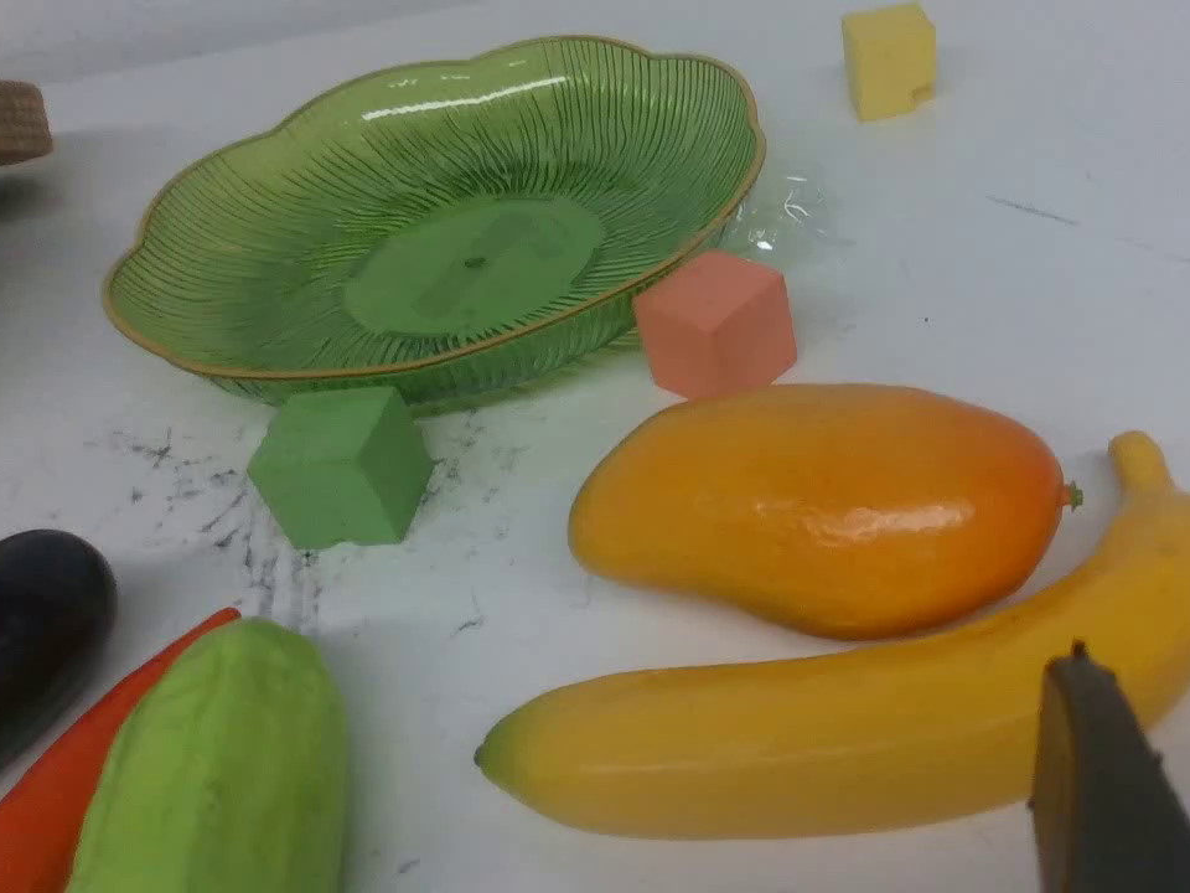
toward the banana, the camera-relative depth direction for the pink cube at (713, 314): closer
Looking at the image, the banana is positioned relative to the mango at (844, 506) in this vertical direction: down.
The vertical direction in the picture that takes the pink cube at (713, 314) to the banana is down.
